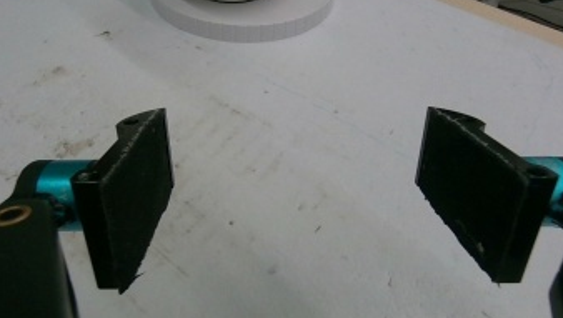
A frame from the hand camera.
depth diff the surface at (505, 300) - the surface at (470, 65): -11 centimeters
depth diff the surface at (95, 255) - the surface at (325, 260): -10 centimeters
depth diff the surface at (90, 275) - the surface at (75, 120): -5 centimeters
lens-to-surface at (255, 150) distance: 21 centimeters
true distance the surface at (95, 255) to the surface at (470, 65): 30 centimeters
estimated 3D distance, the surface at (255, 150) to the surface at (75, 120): 11 centimeters
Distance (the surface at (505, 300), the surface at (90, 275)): 19 centimeters
